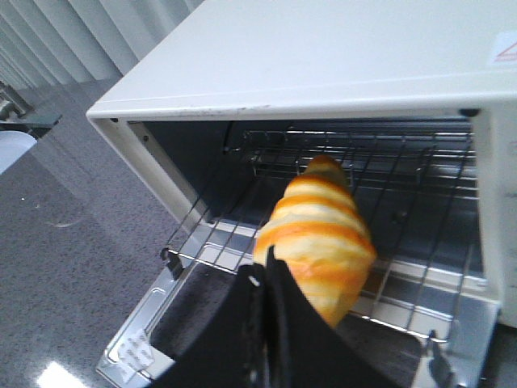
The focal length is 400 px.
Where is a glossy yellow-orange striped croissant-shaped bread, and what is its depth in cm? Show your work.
Location: (317, 230)
Opposite edges: (281, 199), (368, 273)
Size in the image = sqrt((368 - 281)**2 + (273 - 199)**2) = 114 px
True size ~ 7.6 cm
Depth = focal length * true size / size in the image = 400 * 7.6 / 114 = 26.7 cm
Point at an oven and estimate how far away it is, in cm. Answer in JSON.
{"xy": [422, 141], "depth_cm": 39.0}
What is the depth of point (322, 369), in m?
0.065
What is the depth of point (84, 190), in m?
0.693
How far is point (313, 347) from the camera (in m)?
0.072
